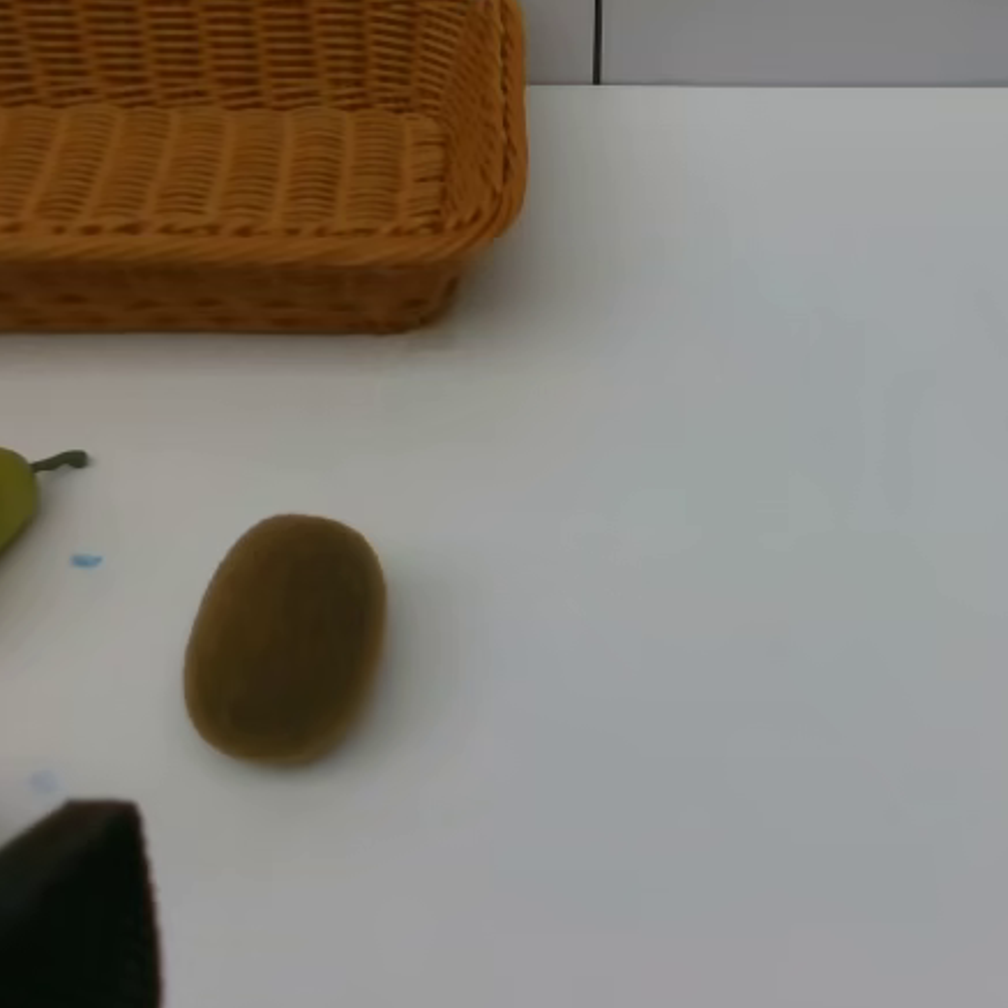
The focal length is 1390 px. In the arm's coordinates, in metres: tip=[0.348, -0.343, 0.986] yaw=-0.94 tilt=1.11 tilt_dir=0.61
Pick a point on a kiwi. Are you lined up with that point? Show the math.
Kiwi: at (282, 637)
Going straight down, the gripper lands: below the image
Offset right in the image ≈ -0.101 m
Offset up in the image ≈ 0.187 m
Image right, in the arm's axes = (cos(yaw), sin(yaw)) = (cos(-0.94), sin(-0.94)) = (0.590, -0.808)
Image up, in the arm's axes = (-sin(yaw), cos(yaw)) = (0.808, 0.590)
Move = offset right * image right + offset up * image up = -0.101 * (0.590, -0.808) + 0.187 * (0.808, 0.590) = (0.092, 0.192) m
New position = tip + move = (0.348, -0.343) + (0.092, 0.192) = (0.440, -0.151) m
Distance to move = sqrt(0.092^2 + 0.192^2) = 0.213 m
Lined up (within 0.02 m)? 0.213 >= 0.02, so no
